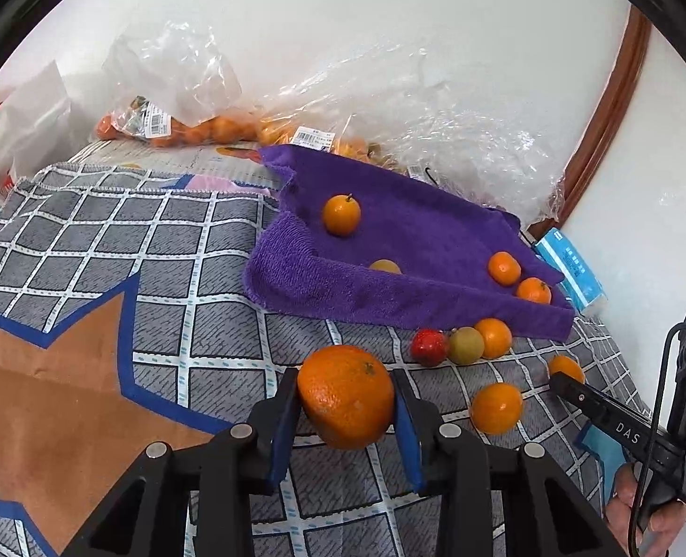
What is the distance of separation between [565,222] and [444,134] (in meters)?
0.494

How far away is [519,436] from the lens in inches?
5.81

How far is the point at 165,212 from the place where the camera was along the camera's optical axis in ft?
0.621

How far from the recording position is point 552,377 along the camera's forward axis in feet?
0.602

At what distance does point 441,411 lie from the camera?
0.489 ft

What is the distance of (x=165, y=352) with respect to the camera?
0.375 feet

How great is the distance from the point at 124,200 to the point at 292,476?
239mm

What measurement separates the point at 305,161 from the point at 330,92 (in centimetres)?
15.7

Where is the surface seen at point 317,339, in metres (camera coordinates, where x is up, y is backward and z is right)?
(-0.033, -0.154, -0.014)

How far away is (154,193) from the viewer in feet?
0.666

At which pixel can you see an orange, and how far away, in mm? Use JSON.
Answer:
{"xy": [346, 395], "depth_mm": 89}

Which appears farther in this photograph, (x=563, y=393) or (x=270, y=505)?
(x=563, y=393)

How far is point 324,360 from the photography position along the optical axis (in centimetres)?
10.0

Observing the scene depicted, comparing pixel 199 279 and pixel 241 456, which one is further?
pixel 199 279

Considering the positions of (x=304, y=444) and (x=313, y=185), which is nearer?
(x=304, y=444)

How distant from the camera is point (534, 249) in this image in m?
0.455

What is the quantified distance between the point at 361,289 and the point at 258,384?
0.074 m

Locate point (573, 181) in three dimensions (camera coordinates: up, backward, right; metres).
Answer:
(0.266, -0.538, 0.587)
